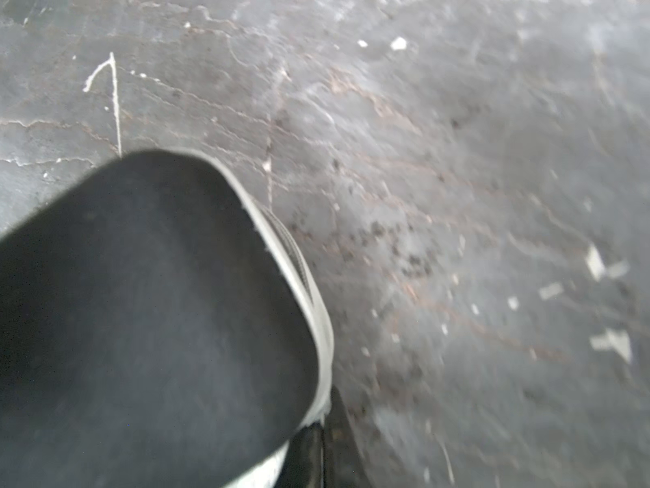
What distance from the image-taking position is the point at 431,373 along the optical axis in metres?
0.093

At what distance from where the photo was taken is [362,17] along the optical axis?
0.126 meters

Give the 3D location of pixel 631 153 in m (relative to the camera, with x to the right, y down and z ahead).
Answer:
(0.110, -0.030, 0.097)

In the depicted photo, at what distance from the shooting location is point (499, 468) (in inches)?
3.36

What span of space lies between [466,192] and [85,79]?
0.648 feet

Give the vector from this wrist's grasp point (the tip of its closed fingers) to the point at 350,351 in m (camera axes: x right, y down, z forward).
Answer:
(0.008, -0.015, 0.004)

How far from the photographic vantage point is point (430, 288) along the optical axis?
0.324ft

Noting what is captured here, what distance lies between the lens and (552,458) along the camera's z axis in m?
0.084

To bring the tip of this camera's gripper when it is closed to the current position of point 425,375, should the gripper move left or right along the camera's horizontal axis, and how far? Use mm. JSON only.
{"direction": "right", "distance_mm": 34}

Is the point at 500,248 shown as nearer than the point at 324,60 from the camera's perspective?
Yes

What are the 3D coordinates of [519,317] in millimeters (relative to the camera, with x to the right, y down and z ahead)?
(66, 23, 93)

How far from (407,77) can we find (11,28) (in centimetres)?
23.5

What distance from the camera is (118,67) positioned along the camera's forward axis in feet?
0.474

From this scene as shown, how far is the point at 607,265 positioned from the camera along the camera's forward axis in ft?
0.300

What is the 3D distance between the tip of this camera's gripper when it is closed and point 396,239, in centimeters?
5.9

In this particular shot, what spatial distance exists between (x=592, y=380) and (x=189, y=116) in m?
0.184

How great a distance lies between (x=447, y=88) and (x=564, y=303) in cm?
8.7

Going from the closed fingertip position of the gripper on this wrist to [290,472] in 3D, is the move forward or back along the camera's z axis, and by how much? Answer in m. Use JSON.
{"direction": "back", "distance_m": 0.035}

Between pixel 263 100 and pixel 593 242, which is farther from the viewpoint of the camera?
pixel 263 100

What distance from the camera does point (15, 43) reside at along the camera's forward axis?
0.161 meters

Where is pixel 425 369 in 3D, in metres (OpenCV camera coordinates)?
(0.035, 0.040, 0.094)

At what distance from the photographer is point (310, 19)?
0.131 meters

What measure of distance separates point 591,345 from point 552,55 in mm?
103

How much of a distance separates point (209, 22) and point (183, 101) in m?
0.043
